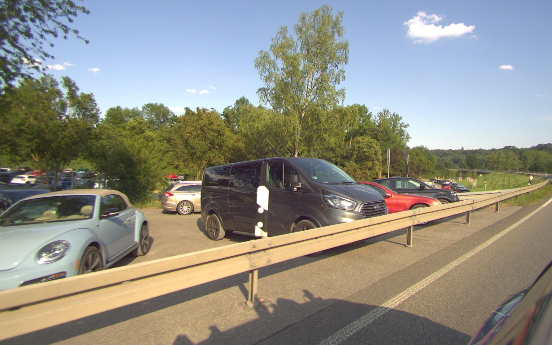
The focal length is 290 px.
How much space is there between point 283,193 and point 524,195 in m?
16.3

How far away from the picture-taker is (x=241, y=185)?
6983 millimetres

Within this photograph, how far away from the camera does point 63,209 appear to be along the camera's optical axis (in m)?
5.67

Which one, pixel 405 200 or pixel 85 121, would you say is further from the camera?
pixel 85 121

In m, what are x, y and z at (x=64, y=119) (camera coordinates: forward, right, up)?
(24.56, -18.39, 4.38)

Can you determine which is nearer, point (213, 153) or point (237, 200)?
point (237, 200)

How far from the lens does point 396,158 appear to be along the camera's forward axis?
58.9 m

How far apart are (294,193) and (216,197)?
2750mm

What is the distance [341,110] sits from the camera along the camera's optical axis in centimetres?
2051

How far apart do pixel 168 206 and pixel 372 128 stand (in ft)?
235

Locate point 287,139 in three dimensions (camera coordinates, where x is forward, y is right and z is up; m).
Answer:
(22.52, 0.88, 2.52)

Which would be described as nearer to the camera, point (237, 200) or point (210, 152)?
point (237, 200)

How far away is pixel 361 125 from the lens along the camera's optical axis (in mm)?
67717

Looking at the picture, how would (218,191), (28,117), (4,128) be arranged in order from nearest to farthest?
(218,191) < (4,128) < (28,117)

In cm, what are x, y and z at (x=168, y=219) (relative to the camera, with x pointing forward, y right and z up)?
(1126, -425, -177)

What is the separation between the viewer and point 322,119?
1996 centimetres

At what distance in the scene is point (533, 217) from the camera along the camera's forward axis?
9340mm

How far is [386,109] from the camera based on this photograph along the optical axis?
261 feet

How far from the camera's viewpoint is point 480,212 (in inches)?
427

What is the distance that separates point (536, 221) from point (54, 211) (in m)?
12.2

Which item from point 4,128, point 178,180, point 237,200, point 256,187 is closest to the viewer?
point 256,187

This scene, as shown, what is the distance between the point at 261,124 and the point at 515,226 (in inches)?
699

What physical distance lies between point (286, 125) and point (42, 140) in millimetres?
19913
